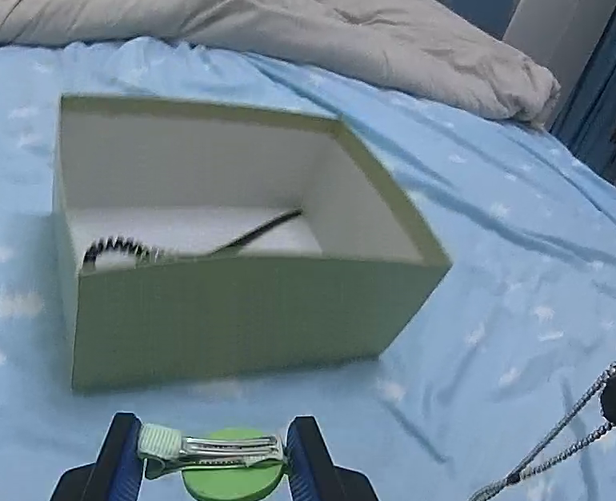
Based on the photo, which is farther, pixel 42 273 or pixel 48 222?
pixel 48 222

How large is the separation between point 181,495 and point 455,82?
0.986 metres

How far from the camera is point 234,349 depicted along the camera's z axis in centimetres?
29.7

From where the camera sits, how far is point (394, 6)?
116.3 centimetres

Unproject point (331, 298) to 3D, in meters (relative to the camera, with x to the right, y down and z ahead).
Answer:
(0.015, 0.029, 0.302)

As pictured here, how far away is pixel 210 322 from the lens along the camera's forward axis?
0.882ft

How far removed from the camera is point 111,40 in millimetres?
668

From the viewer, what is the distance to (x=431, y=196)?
614 mm

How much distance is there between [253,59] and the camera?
30.14 inches

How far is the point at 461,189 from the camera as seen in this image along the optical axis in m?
0.682

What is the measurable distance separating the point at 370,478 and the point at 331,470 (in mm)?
230

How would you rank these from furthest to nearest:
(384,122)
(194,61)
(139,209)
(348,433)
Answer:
1. (384,122)
2. (194,61)
3. (139,209)
4. (348,433)

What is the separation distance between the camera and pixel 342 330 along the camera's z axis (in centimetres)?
33.2

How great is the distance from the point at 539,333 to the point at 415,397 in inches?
8.51

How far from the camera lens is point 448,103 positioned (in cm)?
98.1

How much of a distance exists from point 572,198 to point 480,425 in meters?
0.691

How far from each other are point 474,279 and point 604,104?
89.68 inches

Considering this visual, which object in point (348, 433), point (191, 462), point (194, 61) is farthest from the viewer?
point (194, 61)

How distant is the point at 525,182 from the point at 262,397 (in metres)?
0.703

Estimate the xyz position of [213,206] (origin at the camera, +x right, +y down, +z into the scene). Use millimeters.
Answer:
(-85, -41, 442)

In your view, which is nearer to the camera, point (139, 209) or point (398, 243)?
point (398, 243)

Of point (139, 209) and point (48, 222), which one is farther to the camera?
point (139, 209)

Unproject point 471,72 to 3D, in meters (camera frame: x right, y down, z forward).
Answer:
(0.389, -0.410, 1.047)
